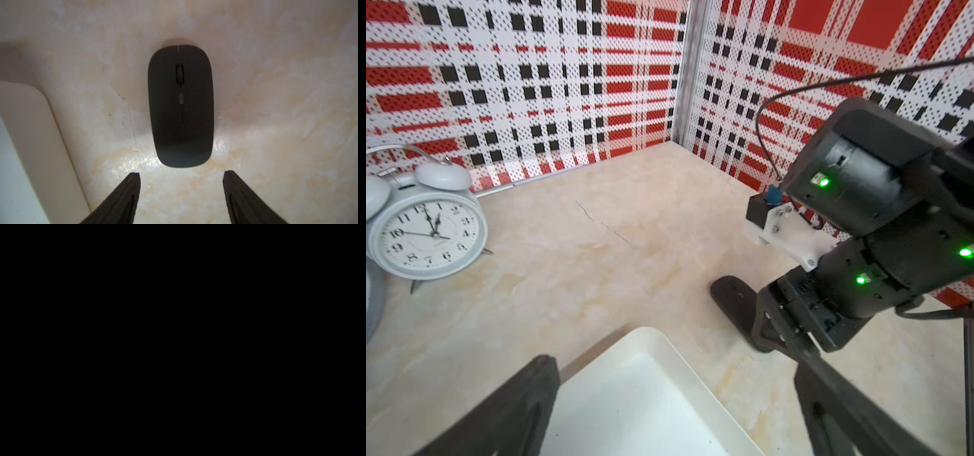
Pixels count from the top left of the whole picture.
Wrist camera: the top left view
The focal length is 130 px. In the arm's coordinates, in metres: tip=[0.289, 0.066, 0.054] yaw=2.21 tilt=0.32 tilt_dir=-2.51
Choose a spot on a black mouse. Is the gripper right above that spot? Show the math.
Black mouse: pixel (180, 108)
Spot straight below the gripper: (180, 162)
Error right in the image ≈ 0.001 m
Error up in the image ≈ 0.049 m
Image right, in the arm's axes = (cos(yaw), sin(yaw)) = (cos(2.21), sin(2.21)) = (-0.597, 0.803)
Image up, in the arm's axes = (-sin(yaw), cos(yaw)) = (-0.803, -0.597)
Move = error right * image right + error up * image up = 0.001 * (-0.597, 0.803) + 0.049 * (-0.803, -0.597) = (-0.040, -0.028) m
New position = tip + move = (0.289, 0.066) + (-0.040, -0.028) = (0.249, 0.038) m
Length of the move = sqrt((-0.040)^2 + (-0.028)^2) = 0.049 m
Lined up (within 0.02 m)? 0.049 >= 0.02, so no
